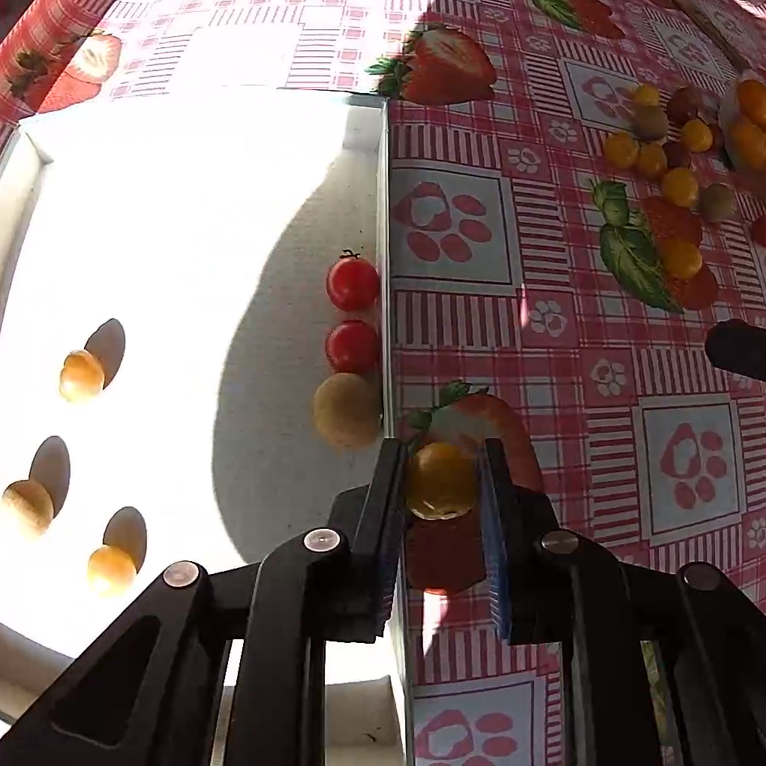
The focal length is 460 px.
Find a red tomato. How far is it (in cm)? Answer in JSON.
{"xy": [352, 344], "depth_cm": 17.1}
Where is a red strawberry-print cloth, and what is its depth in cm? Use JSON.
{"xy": [669, 459], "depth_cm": 20.2}
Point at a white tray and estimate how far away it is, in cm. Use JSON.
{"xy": [198, 229], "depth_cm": 18.6}
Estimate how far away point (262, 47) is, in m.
0.234
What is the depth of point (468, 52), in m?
0.263
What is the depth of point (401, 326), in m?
0.196
